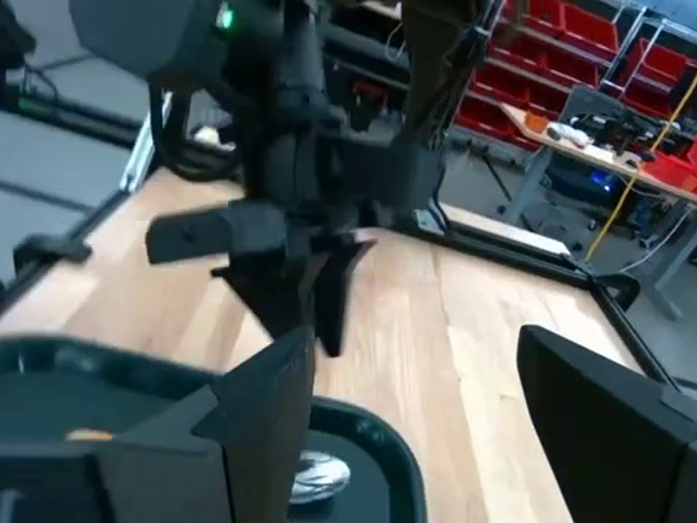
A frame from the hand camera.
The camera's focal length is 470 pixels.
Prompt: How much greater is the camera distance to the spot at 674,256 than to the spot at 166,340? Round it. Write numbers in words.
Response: Two hundred forty-seven centimetres

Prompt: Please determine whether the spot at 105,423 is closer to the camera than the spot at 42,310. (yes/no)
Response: Yes

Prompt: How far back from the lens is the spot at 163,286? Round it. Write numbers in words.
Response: Forty-seven centimetres

